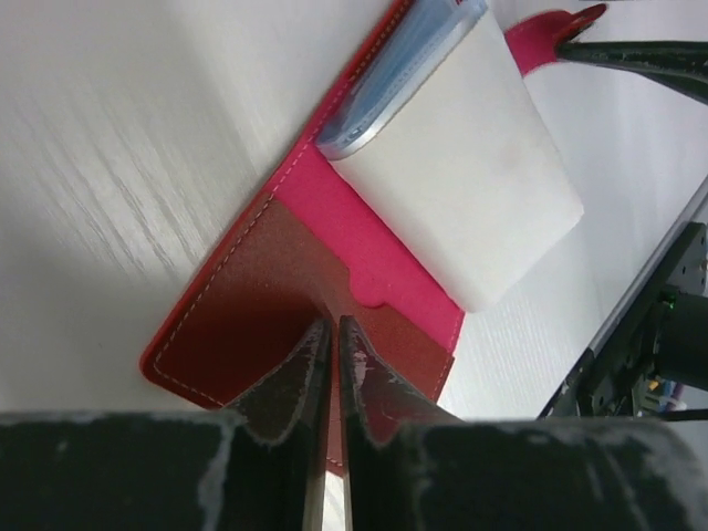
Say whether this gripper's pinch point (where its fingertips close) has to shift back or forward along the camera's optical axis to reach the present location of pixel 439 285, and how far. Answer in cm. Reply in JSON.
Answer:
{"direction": "forward", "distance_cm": 3.6}

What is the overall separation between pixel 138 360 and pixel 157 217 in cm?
3.6

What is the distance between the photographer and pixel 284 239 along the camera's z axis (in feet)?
0.453

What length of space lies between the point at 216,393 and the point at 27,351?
4.8 centimetres

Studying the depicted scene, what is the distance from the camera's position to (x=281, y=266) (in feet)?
0.456

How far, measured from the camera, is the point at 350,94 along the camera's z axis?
14.0 centimetres

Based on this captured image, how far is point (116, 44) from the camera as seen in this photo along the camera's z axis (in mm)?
102

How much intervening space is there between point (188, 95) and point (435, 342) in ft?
0.411

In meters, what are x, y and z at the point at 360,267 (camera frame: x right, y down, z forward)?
(0.002, 0.001, 0.159)

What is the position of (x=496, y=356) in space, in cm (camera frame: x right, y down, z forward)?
(6.7, 4.3, 22.7)

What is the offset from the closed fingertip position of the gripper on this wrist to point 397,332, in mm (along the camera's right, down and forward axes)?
(23, 5, 25)

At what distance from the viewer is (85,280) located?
10.6 centimetres

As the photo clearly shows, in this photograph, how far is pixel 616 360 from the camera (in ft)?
1.000

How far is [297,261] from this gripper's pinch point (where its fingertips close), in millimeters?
24

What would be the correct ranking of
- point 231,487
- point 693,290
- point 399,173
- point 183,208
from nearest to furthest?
point 231,487 → point 183,208 → point 399,173 → point 693,290

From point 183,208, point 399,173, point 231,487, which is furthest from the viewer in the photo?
point 399,173

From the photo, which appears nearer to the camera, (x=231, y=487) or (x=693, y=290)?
(x=231, y=487)

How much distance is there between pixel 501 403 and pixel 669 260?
0.668 ft

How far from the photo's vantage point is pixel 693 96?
0.173 m

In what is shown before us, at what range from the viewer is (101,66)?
0.331 ft

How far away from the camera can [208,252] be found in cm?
12.4

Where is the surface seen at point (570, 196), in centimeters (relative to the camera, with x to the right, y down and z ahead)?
(7.8, -2.5, 17.4)

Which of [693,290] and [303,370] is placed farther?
[693,290]

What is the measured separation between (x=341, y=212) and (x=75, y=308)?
0.078m

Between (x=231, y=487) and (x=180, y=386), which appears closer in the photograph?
(x=231, y=487)

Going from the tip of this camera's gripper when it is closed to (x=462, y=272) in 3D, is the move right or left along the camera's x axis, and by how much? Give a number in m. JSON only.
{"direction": "right", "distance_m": 0.045}

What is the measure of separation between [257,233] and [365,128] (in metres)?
0.041
